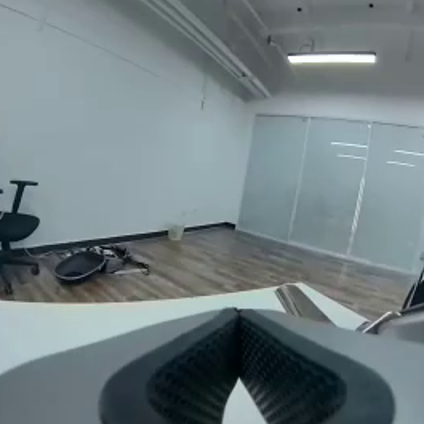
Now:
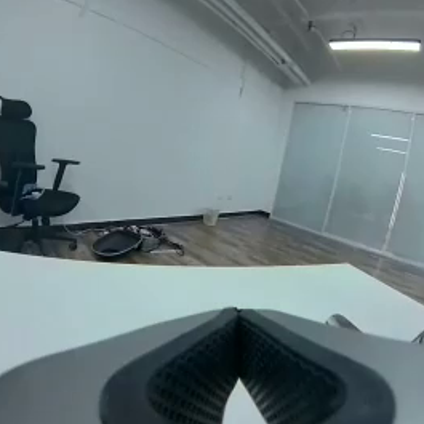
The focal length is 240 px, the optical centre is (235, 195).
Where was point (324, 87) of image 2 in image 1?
[283, 99]
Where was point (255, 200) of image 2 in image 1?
[219, 213]
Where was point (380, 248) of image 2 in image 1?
[344, 253]
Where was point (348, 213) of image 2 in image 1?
[311, 221]
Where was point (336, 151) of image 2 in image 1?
[297, 161]
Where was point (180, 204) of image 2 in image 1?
[142, 221]
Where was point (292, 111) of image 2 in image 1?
[253, 123]
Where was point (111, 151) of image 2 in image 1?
[70, 170]
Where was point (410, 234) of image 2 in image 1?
[372, 237]
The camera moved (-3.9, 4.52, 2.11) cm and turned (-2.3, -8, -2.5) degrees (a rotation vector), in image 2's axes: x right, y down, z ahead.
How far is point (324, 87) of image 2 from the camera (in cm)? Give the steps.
Same point in image 1: (283, 99)
Lens distortion: too large to triangulate
Depth by eye ≈ 400.1 cm
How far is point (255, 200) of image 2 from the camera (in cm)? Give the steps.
Same point in image 1: (219, 213)
Lens distortion: small
With the camera's turn undone = (219, 213) rotated by (2.3, 8, 2.5) degrees = (252, 203)
Shift in x = 252 − 255 = -3 px, too small to triangulate
Depth by eye ≈ 439.6 cm
